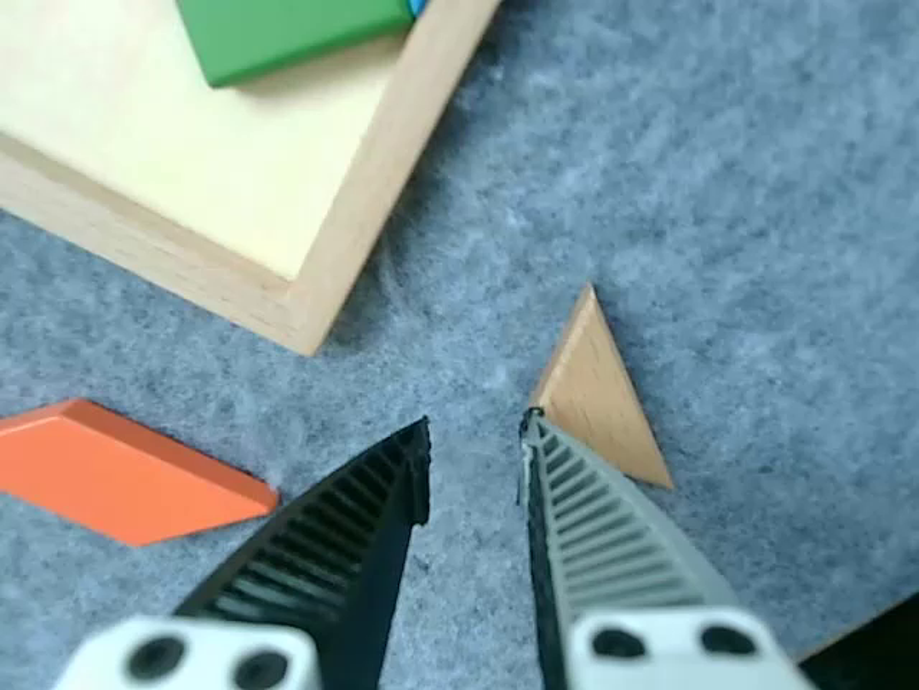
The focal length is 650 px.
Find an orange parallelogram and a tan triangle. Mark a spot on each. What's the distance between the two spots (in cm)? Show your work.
Orange parallelogram: pixel (124, 469), depth ~ 13.7 cm
Tan triangle: pixel (596, 387), depth ~ 12.6 cm
Difference across the image ~ 9.9 cm
Depth difference = 13.7 - 12.6 = 1.1 cm
Straight-line distance = sqrt(difference across the image**2 + depth difference**2) = sqrt(9.9**2 + 1.1**2) = 10.0 cm
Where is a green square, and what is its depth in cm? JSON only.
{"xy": [287, 30], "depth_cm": 10.3}
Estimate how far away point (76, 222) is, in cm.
11.8
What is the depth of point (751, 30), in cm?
10.9
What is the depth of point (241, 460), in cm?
14.5
